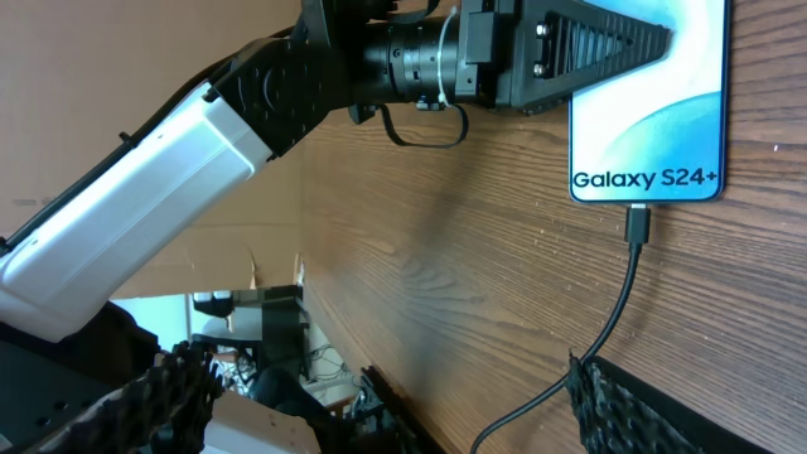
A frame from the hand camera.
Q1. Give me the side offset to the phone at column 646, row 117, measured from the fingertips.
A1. From here, 0.139 metres right.

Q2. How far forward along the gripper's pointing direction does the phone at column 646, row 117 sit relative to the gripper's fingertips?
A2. About 0.165 metres.

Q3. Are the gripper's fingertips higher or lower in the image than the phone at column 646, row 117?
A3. In the image, the gripper's fingertips appear lower than the phone at column 646, row 117.

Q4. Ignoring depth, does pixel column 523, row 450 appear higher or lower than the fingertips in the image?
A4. In the image, pixel column 523, row 450 appears lower than the fingertips.

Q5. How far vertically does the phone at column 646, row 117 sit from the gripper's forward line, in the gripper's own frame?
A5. Moving 0.031 metres up aligns it.

